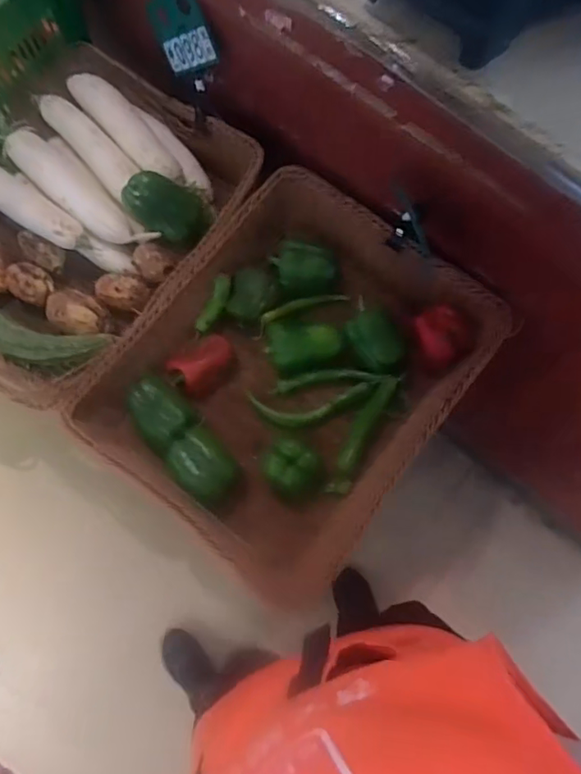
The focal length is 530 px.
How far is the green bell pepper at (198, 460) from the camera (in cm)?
72.6
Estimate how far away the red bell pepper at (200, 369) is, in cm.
75.9
